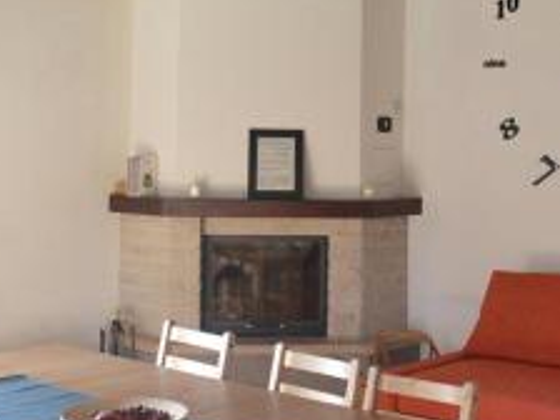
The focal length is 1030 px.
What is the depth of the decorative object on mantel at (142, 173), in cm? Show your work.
Opposite edges: (142, 151), (142, 195)
Real size ≈ 23.9 cm
Size in the image = 195 - 151 = 44 px
Depth = focal length × real size / size in the image = 1030 × 23.9 / 44 = 559.5 cm
